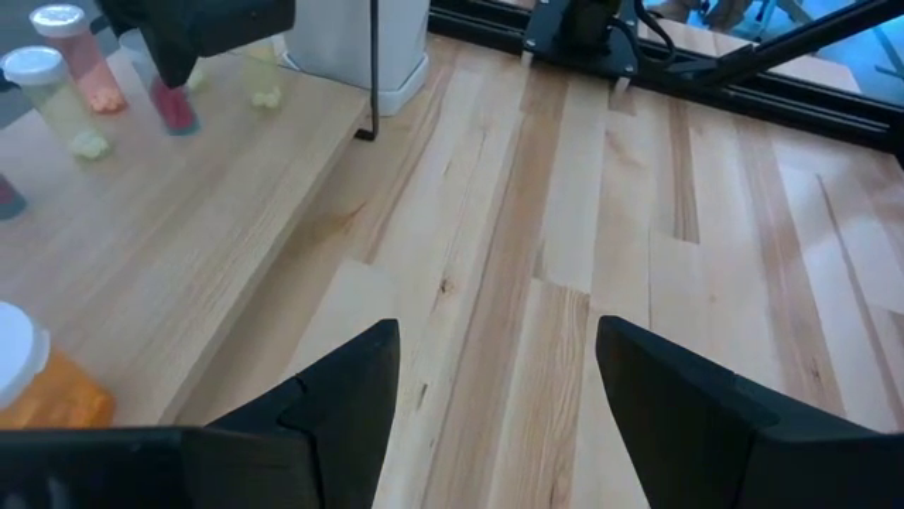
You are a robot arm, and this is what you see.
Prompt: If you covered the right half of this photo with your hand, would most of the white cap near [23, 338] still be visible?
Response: yes

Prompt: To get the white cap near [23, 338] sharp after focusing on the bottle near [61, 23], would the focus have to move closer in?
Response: yes

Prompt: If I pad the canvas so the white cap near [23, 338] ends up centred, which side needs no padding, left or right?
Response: right

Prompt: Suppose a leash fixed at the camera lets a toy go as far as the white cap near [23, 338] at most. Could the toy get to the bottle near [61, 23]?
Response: no

